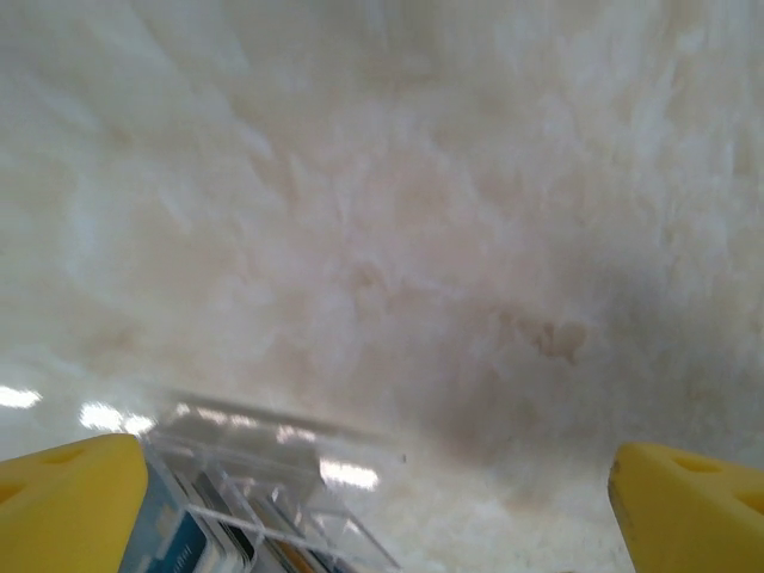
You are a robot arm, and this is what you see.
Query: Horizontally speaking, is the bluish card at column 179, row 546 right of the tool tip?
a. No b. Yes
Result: a
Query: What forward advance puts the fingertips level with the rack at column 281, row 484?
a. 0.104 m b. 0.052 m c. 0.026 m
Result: a
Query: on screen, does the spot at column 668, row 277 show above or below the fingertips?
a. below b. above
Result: b
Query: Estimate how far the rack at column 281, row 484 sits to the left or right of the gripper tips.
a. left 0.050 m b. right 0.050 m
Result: a
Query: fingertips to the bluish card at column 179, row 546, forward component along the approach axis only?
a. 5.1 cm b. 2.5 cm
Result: a
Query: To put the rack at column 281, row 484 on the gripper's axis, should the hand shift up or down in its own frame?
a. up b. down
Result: b
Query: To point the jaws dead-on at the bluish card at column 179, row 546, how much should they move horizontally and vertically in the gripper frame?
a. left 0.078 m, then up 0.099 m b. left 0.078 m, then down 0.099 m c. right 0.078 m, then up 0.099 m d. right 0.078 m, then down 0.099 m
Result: b
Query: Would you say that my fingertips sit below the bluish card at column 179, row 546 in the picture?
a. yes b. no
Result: b
